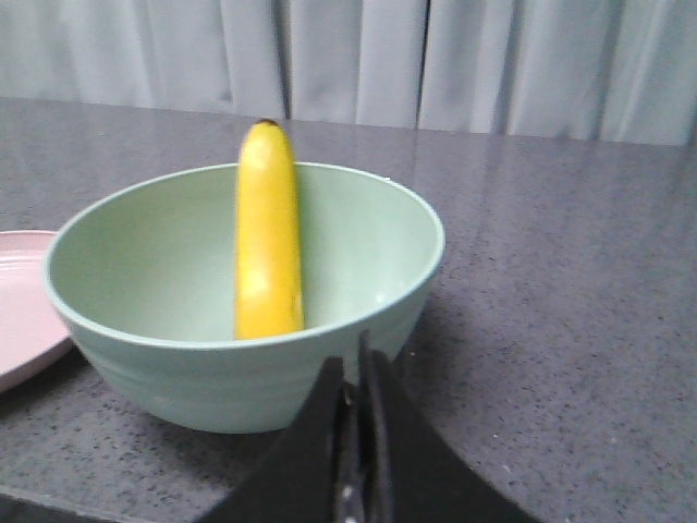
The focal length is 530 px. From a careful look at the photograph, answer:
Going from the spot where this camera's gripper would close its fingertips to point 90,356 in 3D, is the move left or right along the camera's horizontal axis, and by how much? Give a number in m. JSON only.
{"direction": "left", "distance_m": 0.111}

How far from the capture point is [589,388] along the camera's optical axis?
12.40 inches

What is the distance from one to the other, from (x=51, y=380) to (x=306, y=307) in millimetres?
157

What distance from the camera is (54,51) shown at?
86.1 cm

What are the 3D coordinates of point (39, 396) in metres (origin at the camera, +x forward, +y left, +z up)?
(0.310, 0.175, -0.084)

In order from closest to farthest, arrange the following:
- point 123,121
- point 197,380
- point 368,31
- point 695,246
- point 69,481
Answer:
point 197,380 < point 69,481 < point 695,246 < point 368,31 < point 123,121

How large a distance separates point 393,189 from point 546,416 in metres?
0.156

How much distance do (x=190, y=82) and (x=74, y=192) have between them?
32.4 cm

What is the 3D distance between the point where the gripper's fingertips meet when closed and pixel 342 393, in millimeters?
23

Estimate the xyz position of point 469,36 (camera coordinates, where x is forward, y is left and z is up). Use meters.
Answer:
(0.707, -0.163, 0.278)

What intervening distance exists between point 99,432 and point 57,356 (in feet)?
0.188

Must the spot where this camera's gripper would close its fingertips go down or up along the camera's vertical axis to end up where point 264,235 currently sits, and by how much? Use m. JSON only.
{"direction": "up", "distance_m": 0.040}

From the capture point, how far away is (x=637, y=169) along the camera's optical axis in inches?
24.82

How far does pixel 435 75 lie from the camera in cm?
73.7

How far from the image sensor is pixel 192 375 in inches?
8.20

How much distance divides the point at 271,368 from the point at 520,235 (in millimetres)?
338

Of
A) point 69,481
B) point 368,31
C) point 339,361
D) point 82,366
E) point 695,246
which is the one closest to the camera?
point 339,361

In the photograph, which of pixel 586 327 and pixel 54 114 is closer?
pixel 586 327

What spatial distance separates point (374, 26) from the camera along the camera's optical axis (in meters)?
0.726

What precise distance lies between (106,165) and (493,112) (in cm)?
50.6

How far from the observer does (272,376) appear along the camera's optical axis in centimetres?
21.3

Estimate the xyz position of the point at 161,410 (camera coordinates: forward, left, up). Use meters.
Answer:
(0.235, 0.080, -0.070)

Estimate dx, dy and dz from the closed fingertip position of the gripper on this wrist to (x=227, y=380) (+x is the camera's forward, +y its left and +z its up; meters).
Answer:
(0.093, 0.049, -0.019)

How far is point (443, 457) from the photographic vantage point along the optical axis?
0.075 meters

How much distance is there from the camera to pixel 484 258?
449mm
